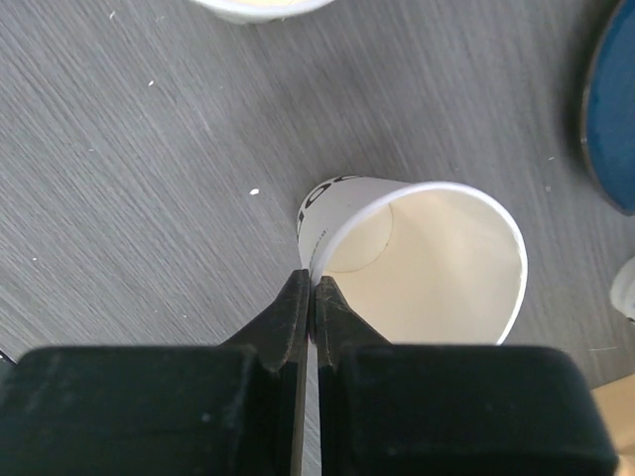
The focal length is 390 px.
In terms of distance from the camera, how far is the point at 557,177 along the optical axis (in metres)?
0.273

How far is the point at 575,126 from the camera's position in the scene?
10.29 inches

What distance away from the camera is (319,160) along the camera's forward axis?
238 mm

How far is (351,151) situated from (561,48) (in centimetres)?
14.6

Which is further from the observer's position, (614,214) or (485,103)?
(614,214)

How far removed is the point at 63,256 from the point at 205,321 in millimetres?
95

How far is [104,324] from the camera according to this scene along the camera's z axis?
251 millimetres

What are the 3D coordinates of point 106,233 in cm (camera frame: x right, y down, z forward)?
(-12.7, -0.2, 23.1)

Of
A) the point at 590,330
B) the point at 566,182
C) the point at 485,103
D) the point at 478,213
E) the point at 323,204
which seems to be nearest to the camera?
the point at 478,213

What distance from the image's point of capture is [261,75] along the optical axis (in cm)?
21.5

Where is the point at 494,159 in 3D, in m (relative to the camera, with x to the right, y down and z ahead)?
(0.118, -0.053, 0.259)

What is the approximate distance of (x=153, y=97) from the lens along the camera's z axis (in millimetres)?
209

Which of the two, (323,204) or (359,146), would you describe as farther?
(359,146)

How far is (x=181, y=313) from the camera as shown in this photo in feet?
0.847

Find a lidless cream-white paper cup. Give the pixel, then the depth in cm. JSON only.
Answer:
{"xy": [427, 268], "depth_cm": 20.0}

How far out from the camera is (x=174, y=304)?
25.5cm

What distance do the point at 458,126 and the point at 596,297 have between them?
202 millimetres

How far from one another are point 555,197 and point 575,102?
0.214ft
